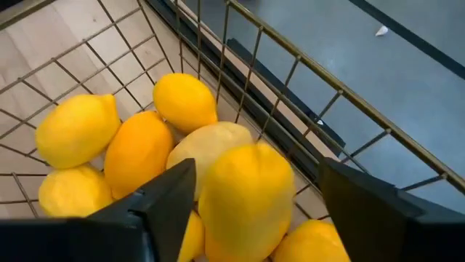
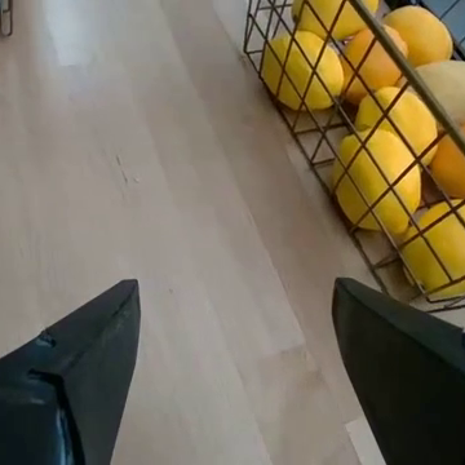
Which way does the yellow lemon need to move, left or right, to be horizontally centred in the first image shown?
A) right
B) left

A

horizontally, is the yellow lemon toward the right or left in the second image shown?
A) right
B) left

A

